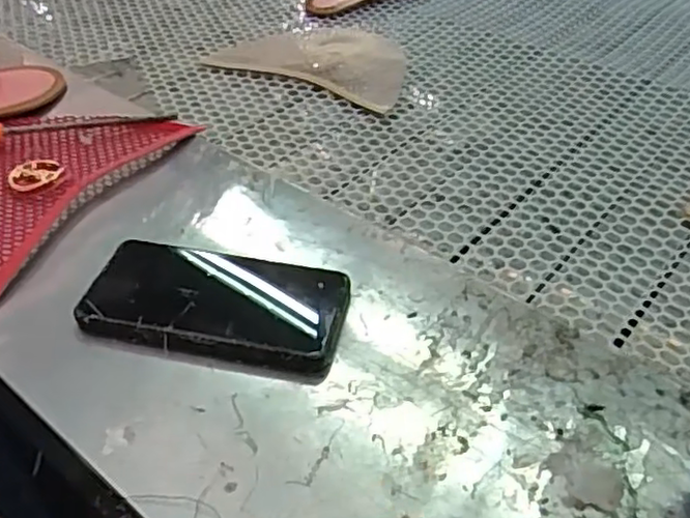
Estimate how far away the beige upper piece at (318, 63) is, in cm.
77.3
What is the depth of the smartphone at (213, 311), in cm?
43.5
